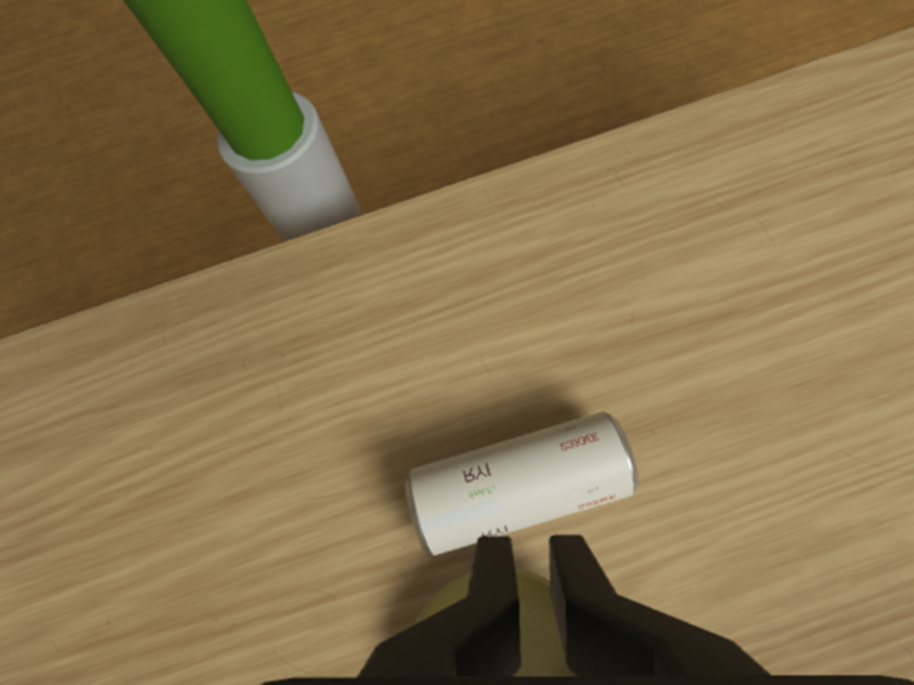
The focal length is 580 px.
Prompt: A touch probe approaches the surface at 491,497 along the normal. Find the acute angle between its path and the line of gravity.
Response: 16 degrees

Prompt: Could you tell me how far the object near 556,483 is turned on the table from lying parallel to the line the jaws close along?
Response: 15 degrees

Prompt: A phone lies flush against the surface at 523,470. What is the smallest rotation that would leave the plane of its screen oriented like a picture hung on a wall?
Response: 85 degrees

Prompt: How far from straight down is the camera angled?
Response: 23 degrees

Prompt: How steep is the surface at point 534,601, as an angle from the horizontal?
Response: 39 degrees

